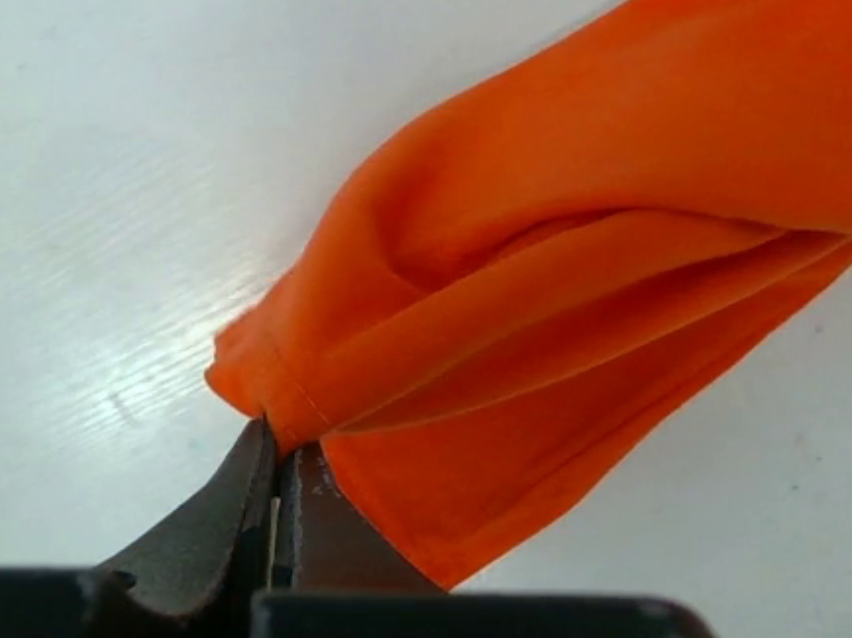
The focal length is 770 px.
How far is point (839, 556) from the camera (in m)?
0.289
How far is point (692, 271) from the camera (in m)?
0.248
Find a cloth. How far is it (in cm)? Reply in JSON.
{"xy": [580, 238], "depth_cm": 22.5}
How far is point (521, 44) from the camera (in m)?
0.287
